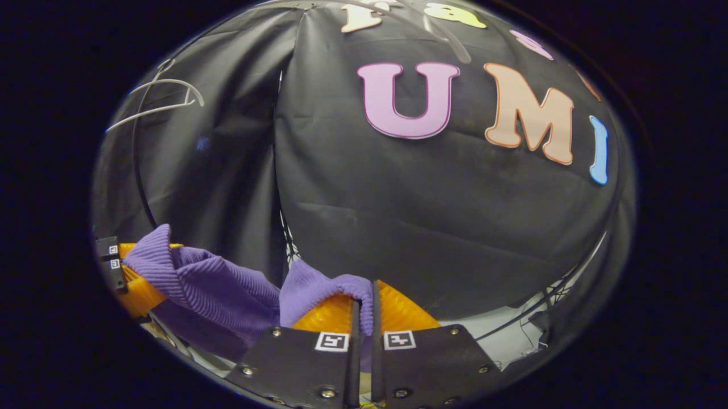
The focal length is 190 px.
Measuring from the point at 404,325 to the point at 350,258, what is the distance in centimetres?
63.6

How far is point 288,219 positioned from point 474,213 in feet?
2.254

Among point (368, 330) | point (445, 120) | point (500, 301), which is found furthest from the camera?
point (500, 301)

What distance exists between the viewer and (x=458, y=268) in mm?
571

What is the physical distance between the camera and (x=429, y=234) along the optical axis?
1.827 ft

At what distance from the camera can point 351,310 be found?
0.302 feet

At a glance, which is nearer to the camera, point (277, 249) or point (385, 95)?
point (385, 95)

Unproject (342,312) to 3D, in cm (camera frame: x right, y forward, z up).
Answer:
(-1.3, 8.9, -6.8)

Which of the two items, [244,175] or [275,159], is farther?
[275,159]

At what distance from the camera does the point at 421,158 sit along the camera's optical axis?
502mm

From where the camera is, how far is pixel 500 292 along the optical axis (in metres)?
0.565

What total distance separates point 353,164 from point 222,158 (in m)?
0.452

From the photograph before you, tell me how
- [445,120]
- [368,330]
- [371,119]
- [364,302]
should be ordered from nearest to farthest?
[368,330]
[364,302]
[445,120]
[371,119]

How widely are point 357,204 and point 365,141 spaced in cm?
23.4

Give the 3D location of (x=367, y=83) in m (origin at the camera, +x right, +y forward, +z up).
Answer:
(0.009, 0.443, 0.451)

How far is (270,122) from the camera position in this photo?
58.3 cm

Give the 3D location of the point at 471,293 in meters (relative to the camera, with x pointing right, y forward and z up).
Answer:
(0.465, 0.610, -0.416)

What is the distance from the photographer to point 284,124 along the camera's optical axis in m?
0.584

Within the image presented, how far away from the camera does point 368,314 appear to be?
0.090 m

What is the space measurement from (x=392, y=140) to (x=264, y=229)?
600mm

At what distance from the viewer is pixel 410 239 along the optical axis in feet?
1.915

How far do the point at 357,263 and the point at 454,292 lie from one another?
17.56 inches
